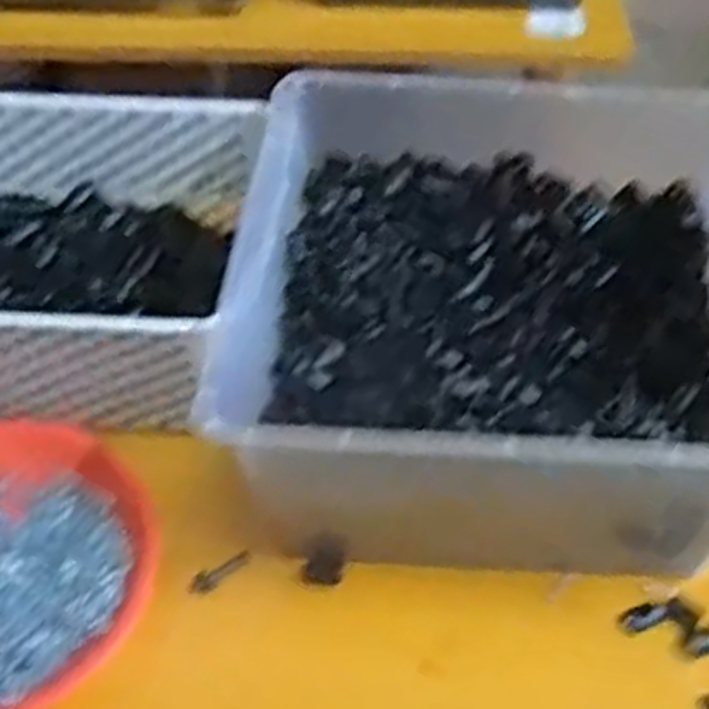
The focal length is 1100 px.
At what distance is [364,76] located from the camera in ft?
2.332

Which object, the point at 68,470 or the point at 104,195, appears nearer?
the point at 68,470

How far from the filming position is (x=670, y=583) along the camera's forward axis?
0.602 m

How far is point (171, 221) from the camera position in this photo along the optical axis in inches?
30.23

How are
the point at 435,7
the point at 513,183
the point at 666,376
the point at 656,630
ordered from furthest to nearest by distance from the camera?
the point at 435,7, the point at 513,183, the point at 666,376, the point at 656,630

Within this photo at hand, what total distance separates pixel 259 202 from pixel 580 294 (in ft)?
0.704

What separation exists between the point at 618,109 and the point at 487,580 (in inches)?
12.39

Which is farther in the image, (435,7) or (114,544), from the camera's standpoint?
(435,7)

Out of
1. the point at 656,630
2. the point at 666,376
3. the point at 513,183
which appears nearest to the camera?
the point at 656,630

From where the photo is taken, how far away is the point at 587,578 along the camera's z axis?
0.610m

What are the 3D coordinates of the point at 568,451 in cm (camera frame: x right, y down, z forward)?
(9.8, 4.4, 49.7)

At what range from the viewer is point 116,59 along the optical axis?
103.8cm

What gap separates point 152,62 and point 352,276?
1.484 feet

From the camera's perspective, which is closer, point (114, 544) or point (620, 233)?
point (114, 544)

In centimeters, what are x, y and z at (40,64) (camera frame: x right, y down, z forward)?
(-28.2, -26.3, 103.5)

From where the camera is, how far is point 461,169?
72.6cm

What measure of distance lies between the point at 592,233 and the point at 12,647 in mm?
425

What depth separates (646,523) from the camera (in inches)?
22.99

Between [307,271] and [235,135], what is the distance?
5.13 inches

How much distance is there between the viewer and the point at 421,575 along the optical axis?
61.8cm

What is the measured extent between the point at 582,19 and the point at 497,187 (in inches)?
14.83

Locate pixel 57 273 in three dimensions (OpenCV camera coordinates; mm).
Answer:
(-192, -53, 742)

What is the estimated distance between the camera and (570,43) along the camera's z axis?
102.4cm
